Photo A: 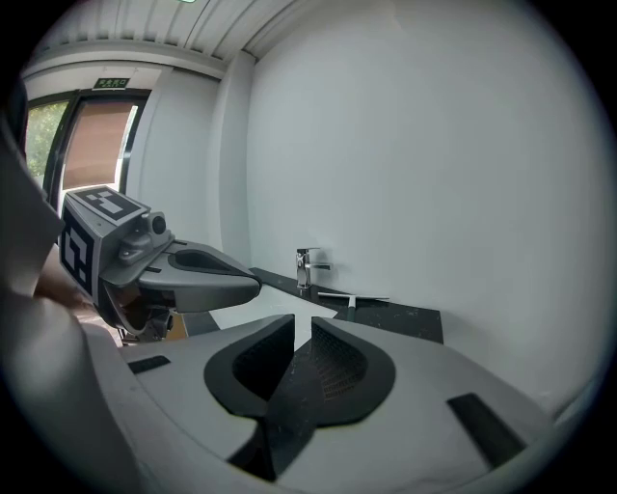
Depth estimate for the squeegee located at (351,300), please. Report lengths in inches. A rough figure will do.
roughly 18 inches

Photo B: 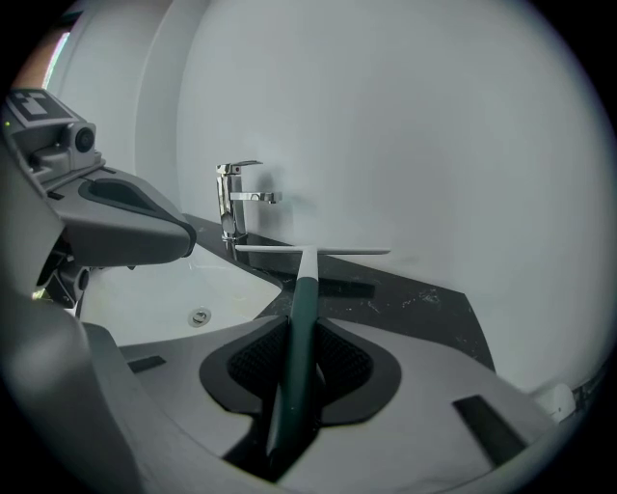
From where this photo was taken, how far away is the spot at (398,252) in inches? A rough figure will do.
roughly 9 inches

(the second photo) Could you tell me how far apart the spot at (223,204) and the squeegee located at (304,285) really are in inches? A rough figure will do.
roughly 11 inches

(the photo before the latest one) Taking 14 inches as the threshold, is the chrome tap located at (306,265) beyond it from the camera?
yes

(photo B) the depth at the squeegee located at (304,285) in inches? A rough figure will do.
roughly 5 inches

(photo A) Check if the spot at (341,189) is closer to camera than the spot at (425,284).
no

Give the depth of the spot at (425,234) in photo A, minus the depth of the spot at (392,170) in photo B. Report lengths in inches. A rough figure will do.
7 inches

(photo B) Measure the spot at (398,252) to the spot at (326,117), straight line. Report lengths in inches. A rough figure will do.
roughly 11 inches

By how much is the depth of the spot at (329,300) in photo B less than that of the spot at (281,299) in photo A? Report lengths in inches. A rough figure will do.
14 inches

